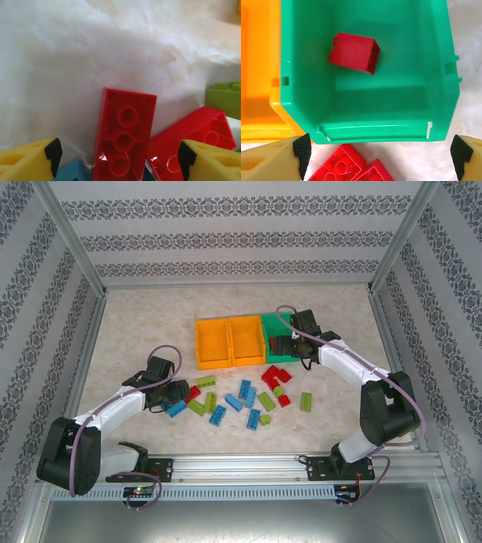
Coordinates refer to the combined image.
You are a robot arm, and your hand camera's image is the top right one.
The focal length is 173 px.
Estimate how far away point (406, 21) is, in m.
0.192
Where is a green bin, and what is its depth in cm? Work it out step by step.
Location: (438, 81)
Endpoints: (281, 57), (458, 57)
Size in pixels = 458 - 281 = 177 px
Actual size ≈ 12.4 cm
Distance = focal length × actual size / size in pixels = 173 × 12.4 / 177 = 12.1 cm
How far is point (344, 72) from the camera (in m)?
0.197
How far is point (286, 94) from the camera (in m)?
0.122
